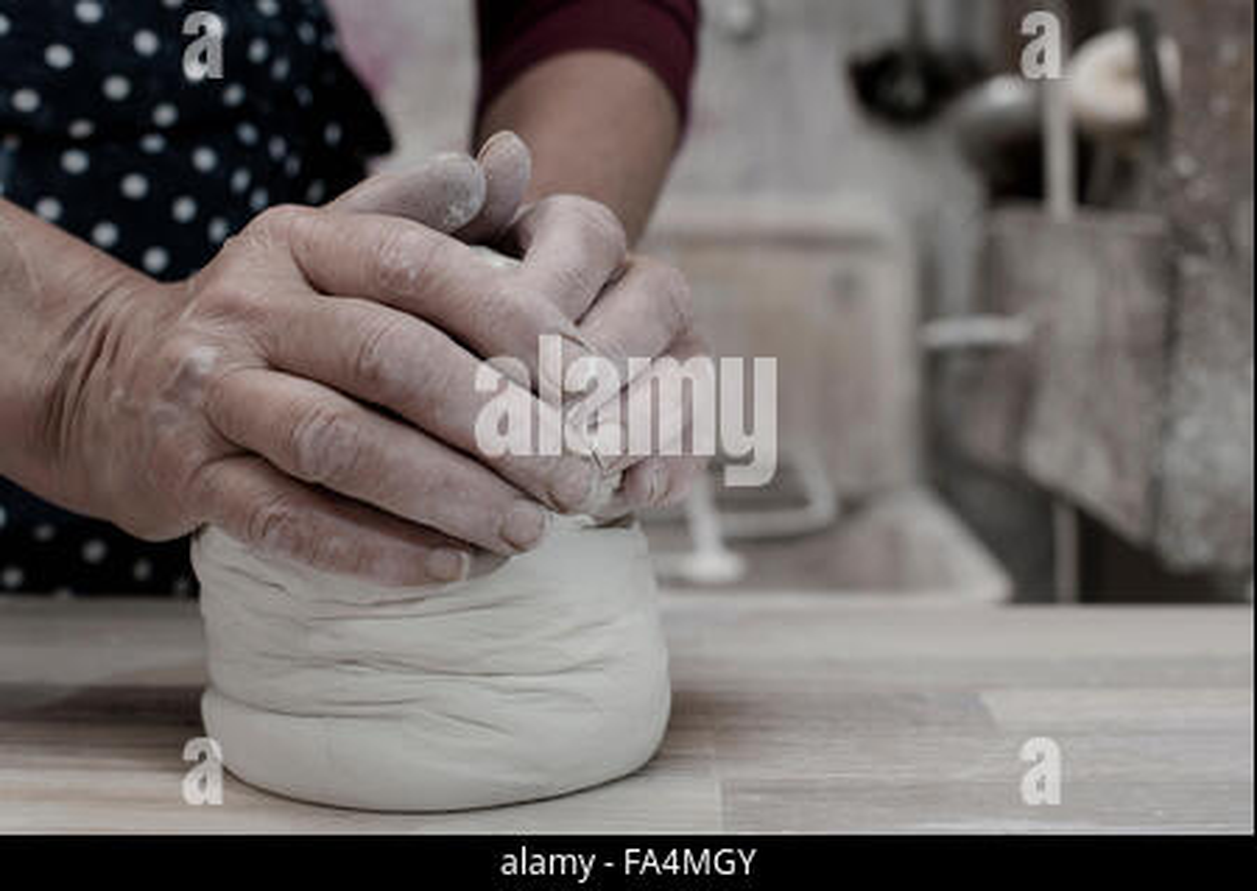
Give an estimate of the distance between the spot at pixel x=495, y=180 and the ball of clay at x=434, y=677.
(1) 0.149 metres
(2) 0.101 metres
1
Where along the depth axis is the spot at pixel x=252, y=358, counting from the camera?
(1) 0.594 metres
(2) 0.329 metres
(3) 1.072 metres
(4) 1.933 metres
1
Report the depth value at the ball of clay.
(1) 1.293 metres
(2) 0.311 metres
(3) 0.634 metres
3
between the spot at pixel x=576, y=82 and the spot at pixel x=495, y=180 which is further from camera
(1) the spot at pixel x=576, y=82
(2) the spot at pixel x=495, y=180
1
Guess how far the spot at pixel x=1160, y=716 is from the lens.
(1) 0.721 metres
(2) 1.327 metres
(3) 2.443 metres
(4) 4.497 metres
1
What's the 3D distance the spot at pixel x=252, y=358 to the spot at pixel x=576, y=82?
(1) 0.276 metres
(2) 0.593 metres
1
